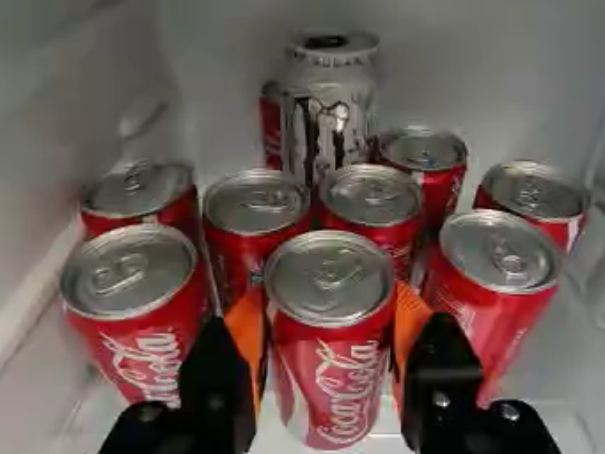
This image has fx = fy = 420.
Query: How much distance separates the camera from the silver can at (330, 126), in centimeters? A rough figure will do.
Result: Estimated at 26 cm.
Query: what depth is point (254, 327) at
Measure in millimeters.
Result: Roughly 161 mm from the viewpoint.
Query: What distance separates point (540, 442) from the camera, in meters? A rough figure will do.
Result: I'd estimate 0.11 m.
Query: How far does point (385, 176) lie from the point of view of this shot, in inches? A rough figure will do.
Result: Its depth is about 9 in.
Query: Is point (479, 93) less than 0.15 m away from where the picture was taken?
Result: No
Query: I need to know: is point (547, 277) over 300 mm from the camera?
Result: No
